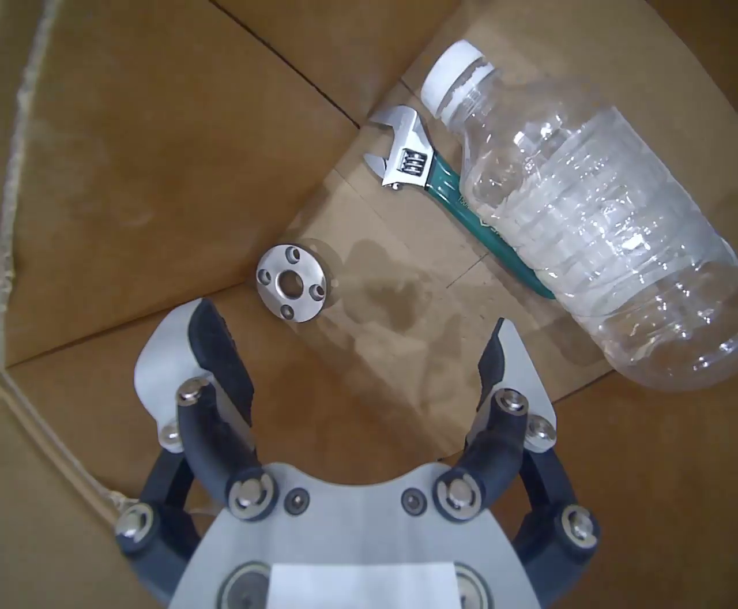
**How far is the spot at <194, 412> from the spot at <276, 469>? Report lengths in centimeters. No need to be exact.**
approximately 3 cm

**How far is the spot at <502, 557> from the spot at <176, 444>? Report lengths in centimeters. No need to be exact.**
approximately 9 cm

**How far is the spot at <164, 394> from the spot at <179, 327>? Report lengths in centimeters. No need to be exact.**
approximately 2 cm

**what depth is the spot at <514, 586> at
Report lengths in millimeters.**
approximately 56 mm

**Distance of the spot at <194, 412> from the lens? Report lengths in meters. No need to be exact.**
approximately 0.08 m

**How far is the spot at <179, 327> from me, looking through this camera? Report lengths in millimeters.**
approximately 96 mm

